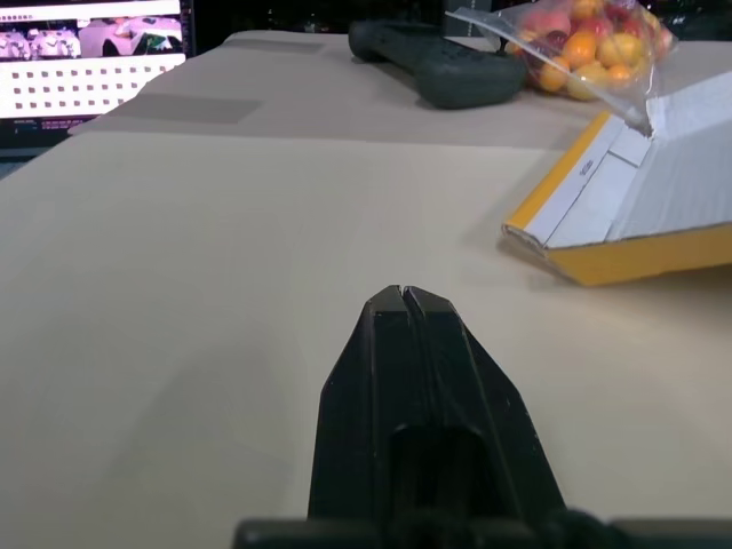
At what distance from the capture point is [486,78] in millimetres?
335

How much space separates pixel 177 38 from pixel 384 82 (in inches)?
19.27

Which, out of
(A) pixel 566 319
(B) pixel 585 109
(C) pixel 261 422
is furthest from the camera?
(B) pixel 585 109

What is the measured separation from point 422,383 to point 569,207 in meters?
0.180

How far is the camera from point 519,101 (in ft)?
1.204

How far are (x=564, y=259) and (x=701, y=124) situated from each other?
188 mm

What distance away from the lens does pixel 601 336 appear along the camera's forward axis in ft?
0.506

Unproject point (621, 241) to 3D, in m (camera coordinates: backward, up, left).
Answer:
(-0.158, 0.012, -0.091)

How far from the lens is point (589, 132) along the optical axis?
0.924 ft

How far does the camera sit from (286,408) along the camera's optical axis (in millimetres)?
129

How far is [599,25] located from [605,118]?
0.474ft

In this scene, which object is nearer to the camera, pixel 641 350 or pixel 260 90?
pixel 641 350

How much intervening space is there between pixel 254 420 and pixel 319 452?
0.072 metres

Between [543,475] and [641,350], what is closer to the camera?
[543,475]

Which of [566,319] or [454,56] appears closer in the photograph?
[566,319]

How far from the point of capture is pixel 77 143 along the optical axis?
296 mm

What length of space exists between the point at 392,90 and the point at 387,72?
2.66 inches

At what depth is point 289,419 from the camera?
126mm

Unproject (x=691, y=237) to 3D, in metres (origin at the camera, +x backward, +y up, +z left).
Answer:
(-0.145, 0.013, -0.106)

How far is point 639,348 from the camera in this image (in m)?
0.151

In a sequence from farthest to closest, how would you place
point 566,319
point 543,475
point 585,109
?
1. point 585,109
2. point 566,319
3. point 543,475

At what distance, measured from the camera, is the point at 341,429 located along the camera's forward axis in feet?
0.202

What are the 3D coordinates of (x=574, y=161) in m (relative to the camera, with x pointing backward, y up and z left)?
(-0.248, 0.064, -0.116)
